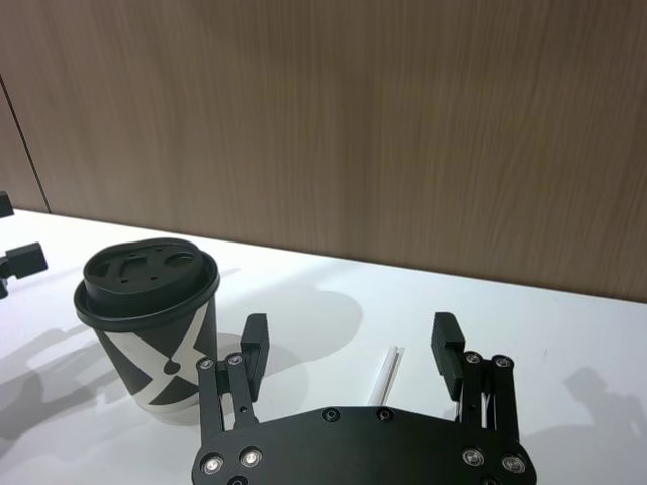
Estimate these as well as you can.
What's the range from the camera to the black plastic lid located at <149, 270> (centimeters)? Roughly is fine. 25
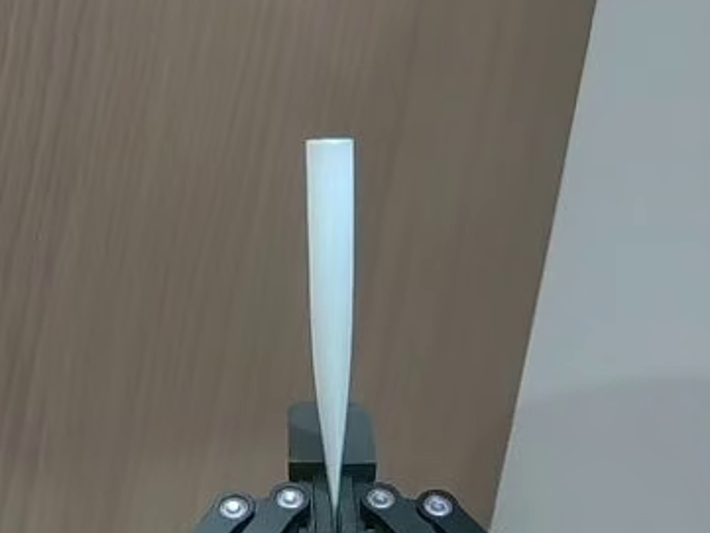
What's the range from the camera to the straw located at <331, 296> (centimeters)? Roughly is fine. 16
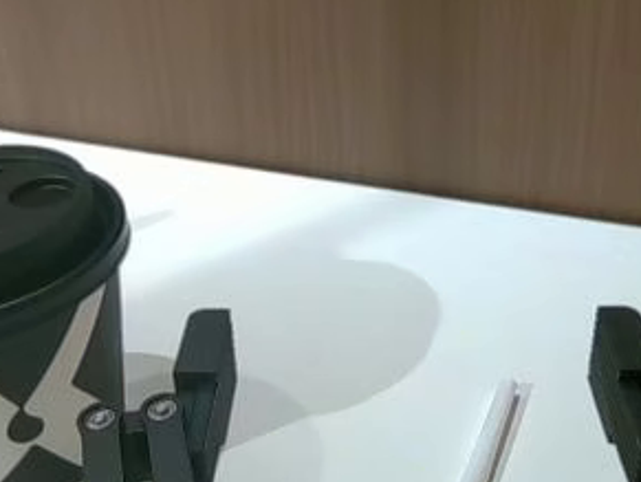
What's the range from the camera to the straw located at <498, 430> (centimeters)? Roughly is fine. 32
